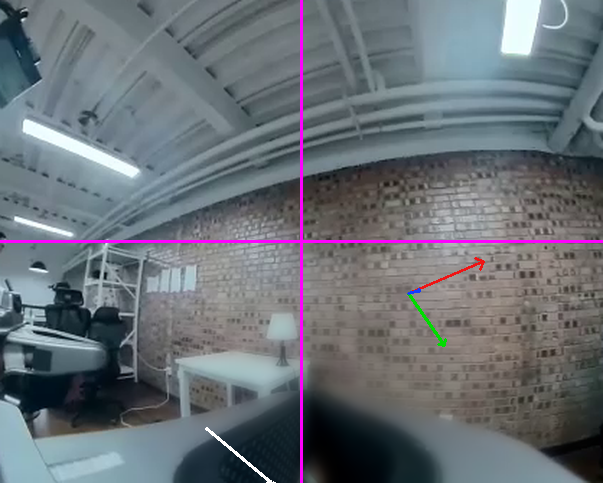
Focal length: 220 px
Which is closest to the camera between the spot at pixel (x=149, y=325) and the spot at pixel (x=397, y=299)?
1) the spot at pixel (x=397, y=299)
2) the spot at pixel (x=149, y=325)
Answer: 1
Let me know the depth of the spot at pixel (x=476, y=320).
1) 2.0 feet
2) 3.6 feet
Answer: 2
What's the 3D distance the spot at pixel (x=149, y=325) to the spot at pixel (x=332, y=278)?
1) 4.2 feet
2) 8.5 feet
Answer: 2
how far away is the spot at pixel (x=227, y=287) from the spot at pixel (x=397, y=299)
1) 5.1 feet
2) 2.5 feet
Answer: 1
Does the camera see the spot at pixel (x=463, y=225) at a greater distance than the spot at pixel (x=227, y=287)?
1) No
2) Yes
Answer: 1
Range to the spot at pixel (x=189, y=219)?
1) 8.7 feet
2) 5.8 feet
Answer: 1
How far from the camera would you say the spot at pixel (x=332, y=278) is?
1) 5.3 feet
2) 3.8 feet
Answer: 1
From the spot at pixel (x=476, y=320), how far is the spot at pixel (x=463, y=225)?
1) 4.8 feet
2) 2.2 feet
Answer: 2
